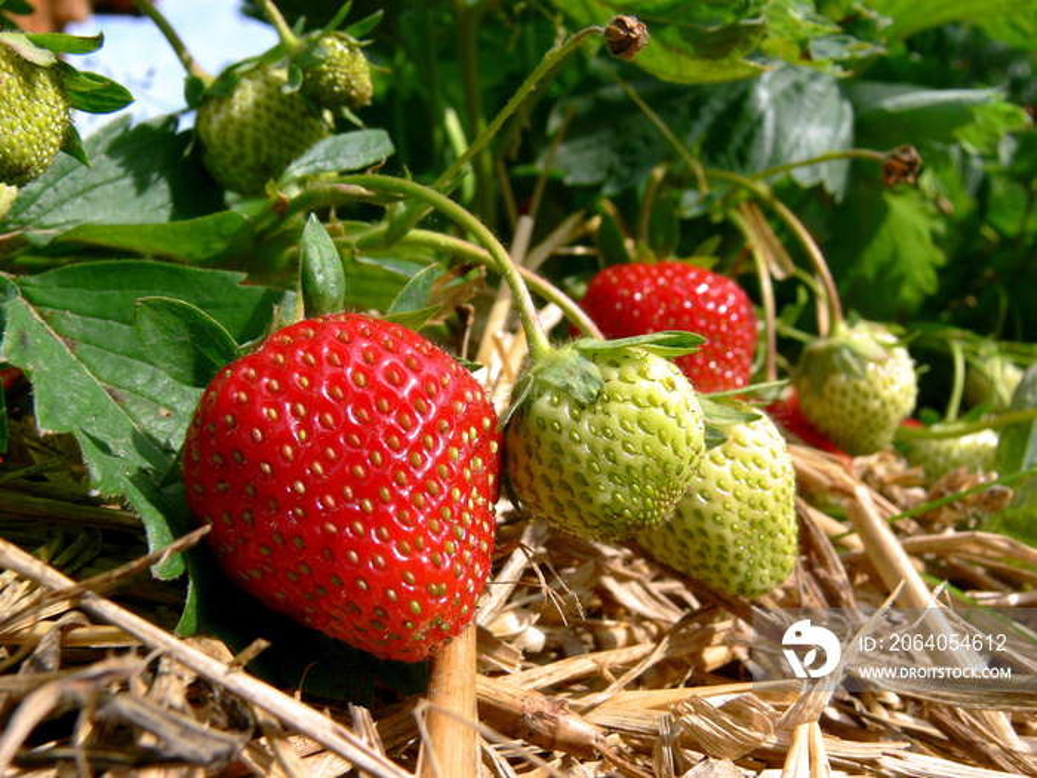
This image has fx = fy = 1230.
Q: What is the maximum extent of the strawberry calyx at 585,369 in millimeters?
A: About 24 millimeters, I think.
Q: Is the ripe red strawberry at 350,480's width bigger than 80 millimeters? Reply YES or NO.
A: NO
Q: How broad is the pale green strawberry at 603,439 in millimeters?
A: 24 millimeters wide.
